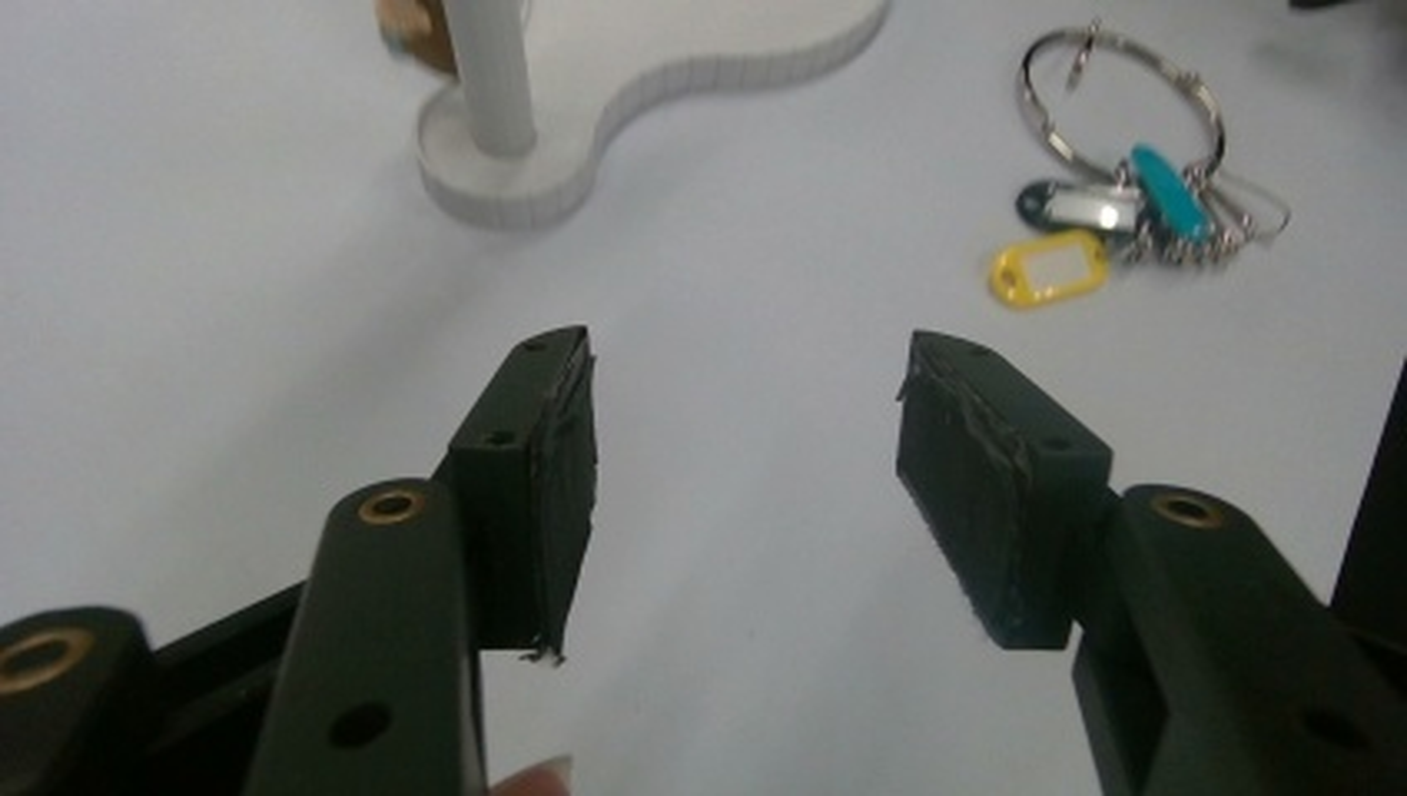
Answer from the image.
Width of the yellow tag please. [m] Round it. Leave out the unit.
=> 0.02
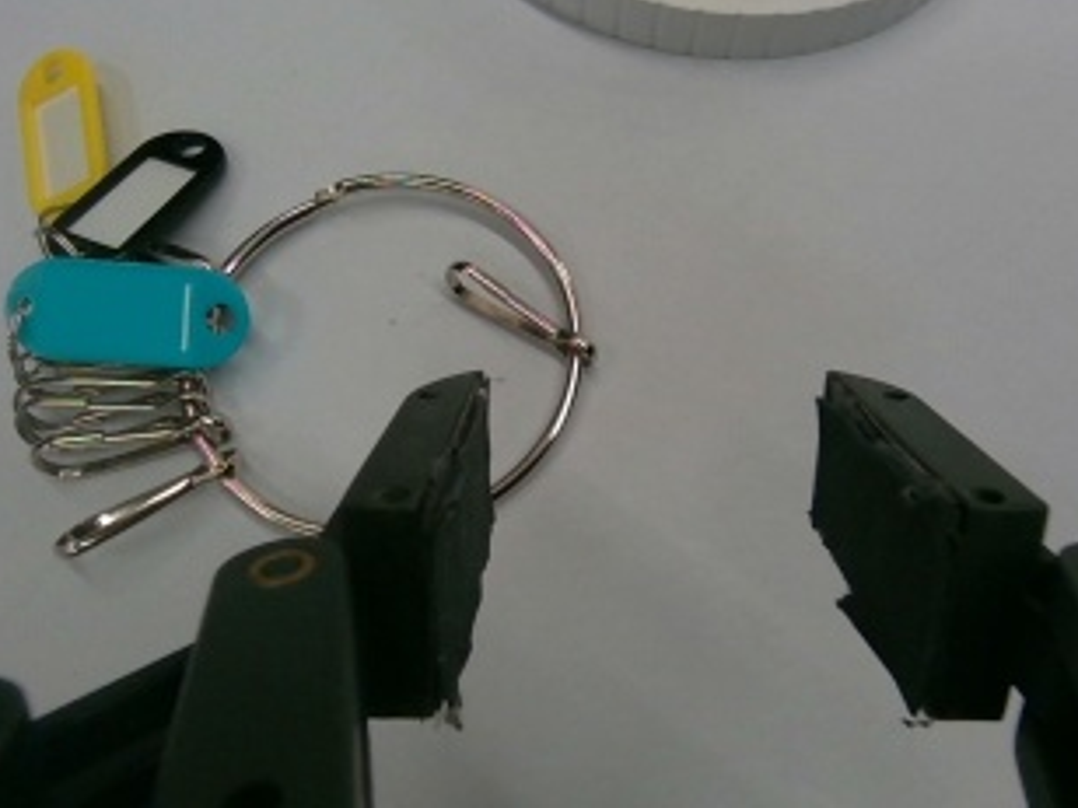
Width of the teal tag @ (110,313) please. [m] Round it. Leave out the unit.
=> 0.02
